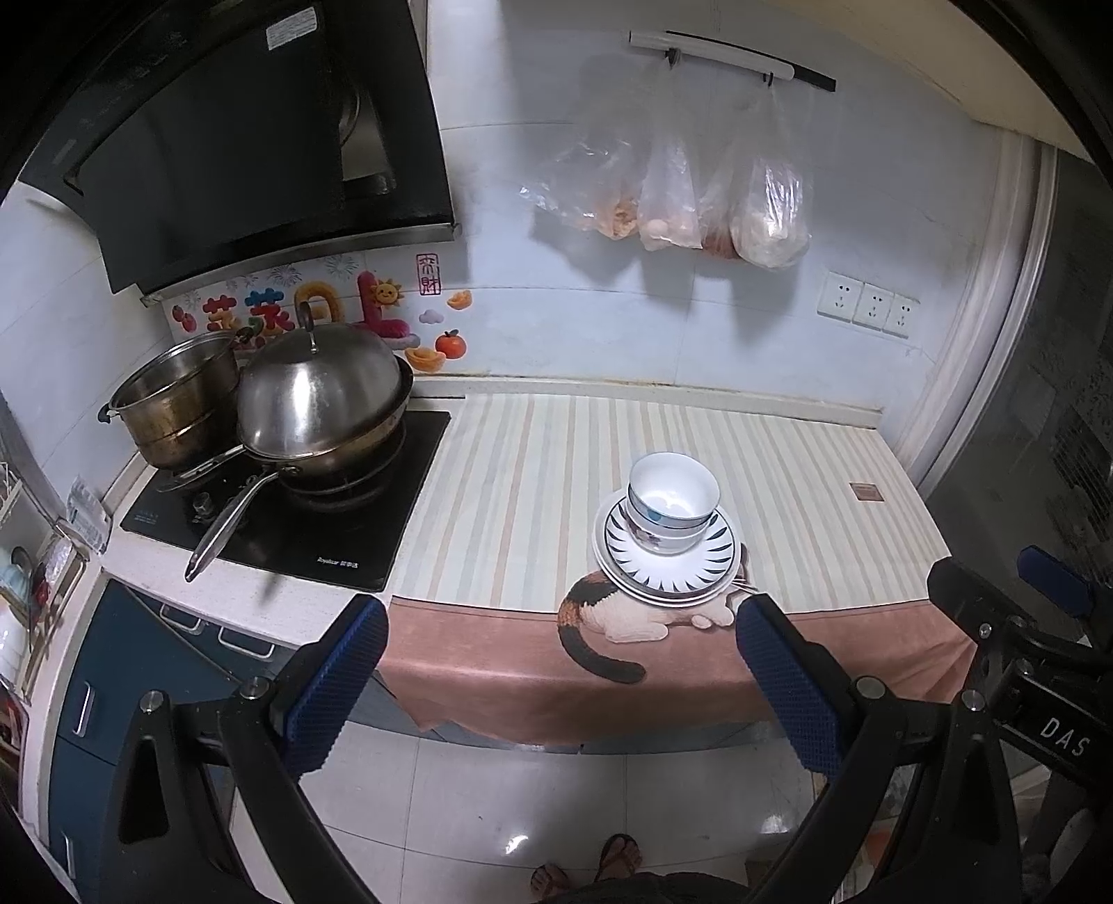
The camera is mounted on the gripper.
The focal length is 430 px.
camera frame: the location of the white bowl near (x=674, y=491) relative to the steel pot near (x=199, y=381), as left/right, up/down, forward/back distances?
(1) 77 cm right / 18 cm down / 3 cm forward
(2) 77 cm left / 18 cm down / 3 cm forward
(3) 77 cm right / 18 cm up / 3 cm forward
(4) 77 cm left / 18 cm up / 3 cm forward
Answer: 1
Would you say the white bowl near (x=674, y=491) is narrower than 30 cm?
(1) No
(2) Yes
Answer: 2
